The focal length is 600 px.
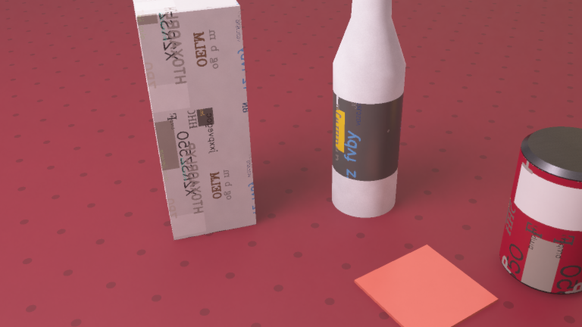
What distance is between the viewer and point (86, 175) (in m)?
0.62

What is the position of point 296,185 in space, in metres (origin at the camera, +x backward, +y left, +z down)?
(-0.591, -0.006, 0.021)

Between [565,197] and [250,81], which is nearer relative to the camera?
[565,197]

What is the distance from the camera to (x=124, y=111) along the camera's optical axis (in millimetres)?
740

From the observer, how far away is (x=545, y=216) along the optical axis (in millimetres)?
421

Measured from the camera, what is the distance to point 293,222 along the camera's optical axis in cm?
54.0

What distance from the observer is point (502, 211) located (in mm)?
544

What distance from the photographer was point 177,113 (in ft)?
1.52

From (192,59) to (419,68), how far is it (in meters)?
0.47

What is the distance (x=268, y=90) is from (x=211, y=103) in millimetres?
322

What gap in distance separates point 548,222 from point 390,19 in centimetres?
19.3

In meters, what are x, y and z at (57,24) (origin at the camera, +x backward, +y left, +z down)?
(-1.034, 0.403, -0.241)

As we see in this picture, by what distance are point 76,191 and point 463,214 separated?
373 millimetres

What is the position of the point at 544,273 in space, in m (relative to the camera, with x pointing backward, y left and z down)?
(-0.443, -0.189, 0.082)

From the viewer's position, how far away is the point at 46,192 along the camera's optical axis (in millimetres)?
592

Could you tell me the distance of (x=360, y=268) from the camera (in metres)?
0.48

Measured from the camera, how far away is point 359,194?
53.0cm

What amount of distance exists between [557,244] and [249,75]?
19.83 inches

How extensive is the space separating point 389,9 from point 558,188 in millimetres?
182
